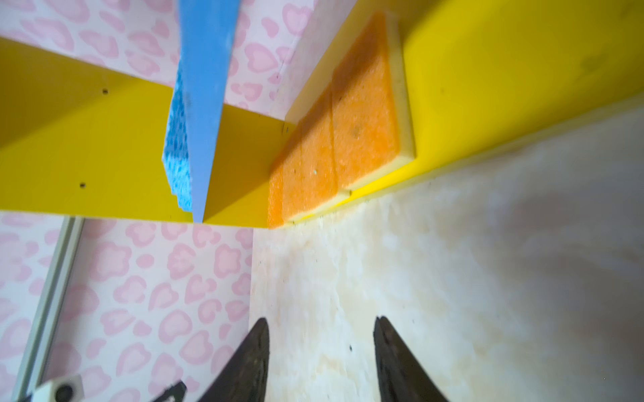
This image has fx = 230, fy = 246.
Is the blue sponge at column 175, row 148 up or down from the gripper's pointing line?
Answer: Up
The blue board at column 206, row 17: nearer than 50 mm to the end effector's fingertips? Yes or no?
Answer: No
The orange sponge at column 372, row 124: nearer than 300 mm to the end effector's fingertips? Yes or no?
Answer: Yes
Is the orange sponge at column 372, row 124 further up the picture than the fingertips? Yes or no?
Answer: Yes
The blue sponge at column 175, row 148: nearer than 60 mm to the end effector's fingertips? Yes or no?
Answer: No
